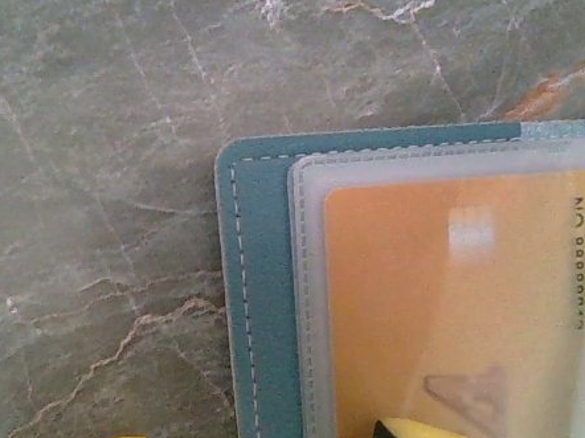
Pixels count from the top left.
The scene depth at pixel x=375, y=293 is 0.092 metres.
The distance between the lens and pixel x=281, y=154 is 0.092 metres.
From the camera's viewpoint, the farther of pixel x=523, y=9 and pixel x=379, y=437 is pixel x=523, y=9.
